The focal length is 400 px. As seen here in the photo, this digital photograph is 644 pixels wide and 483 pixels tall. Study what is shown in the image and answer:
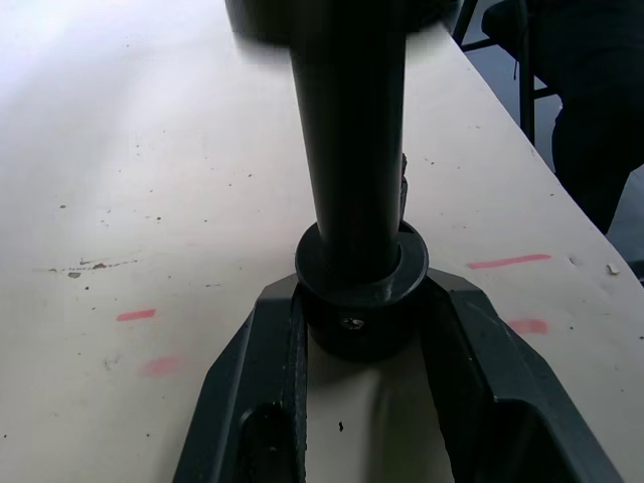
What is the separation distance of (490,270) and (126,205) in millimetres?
121

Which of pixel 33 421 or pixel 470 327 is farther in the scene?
pixel 33 421

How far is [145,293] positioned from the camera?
0.11 m

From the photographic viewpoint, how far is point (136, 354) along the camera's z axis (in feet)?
0.33

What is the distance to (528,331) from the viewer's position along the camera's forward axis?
0.09 meters

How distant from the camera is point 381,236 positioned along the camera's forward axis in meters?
0.07

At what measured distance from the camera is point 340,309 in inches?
2.99

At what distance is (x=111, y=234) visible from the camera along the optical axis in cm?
13.1

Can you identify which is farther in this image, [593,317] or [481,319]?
[593,317]

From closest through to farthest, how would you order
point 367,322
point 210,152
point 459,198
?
point 367,322 → point 459,198 → point 210,152

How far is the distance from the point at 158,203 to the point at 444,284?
0.337 feet

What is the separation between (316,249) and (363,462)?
44 millimetres

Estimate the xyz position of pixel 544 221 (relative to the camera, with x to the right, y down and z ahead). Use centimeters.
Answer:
(6.4, -0.6, 11.2)

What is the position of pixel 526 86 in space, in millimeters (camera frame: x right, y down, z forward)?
(385, -292, 734)

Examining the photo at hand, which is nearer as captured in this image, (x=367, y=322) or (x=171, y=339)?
(x=367, y=322)

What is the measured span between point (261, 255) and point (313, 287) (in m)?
0.04

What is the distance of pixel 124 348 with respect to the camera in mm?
102

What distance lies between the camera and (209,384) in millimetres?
64

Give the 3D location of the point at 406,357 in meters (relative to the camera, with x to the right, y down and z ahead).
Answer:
(0.020, 0.027, 0.093)

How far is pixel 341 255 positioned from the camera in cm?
7.5

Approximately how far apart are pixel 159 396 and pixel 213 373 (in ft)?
0.12

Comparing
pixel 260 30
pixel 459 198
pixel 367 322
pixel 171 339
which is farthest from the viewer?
pixel 459 198

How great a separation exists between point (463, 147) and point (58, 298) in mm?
138
